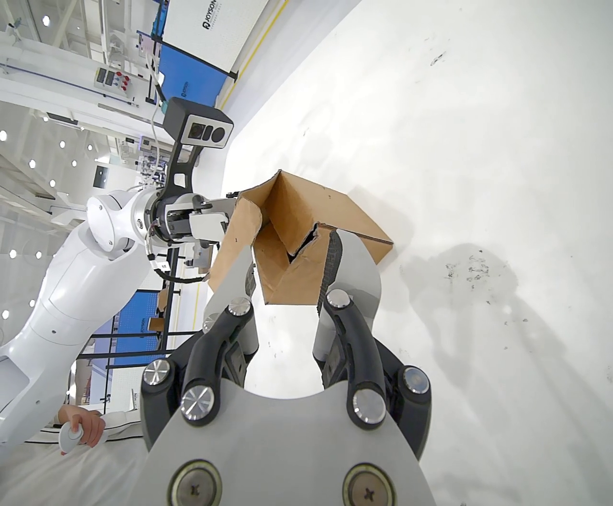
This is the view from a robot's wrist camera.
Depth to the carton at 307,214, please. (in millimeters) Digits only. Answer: 151
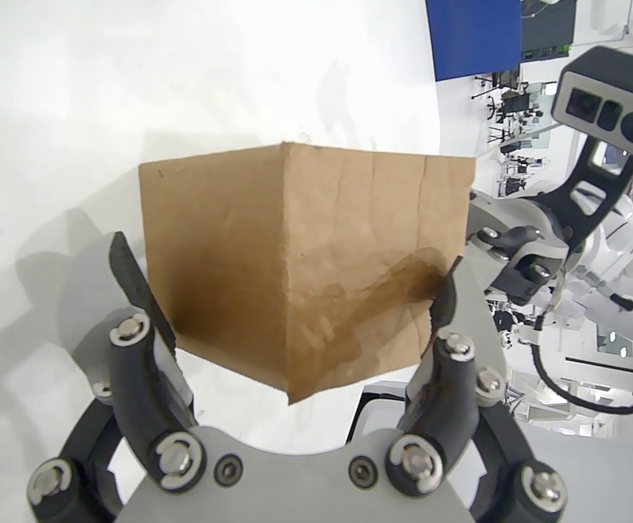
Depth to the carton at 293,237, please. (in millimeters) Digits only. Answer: 90
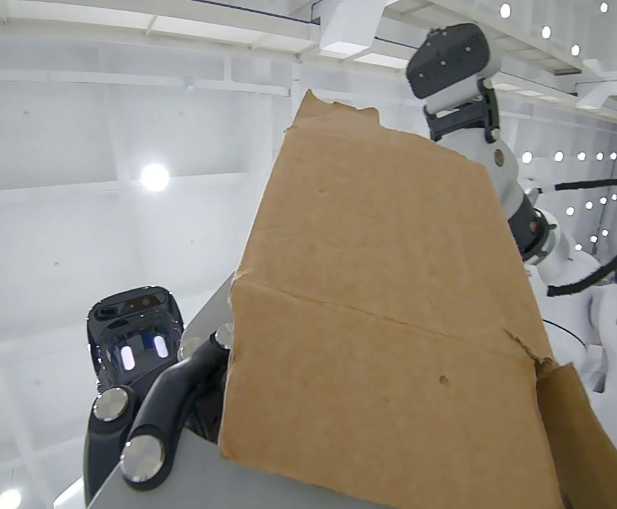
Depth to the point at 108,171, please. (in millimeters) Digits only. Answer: 3092
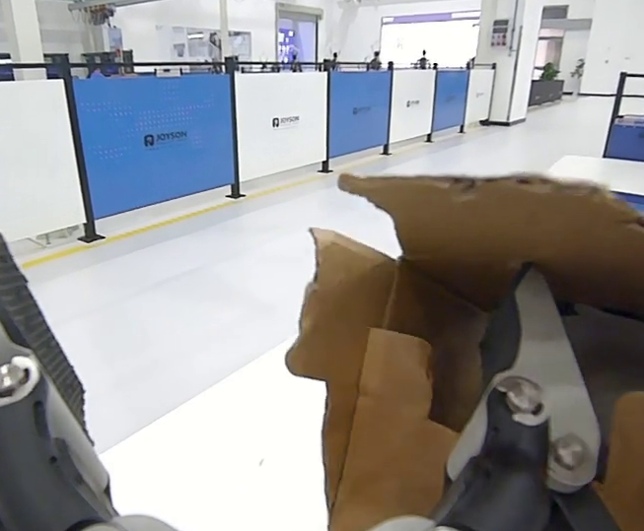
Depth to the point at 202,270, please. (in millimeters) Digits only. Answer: 2655
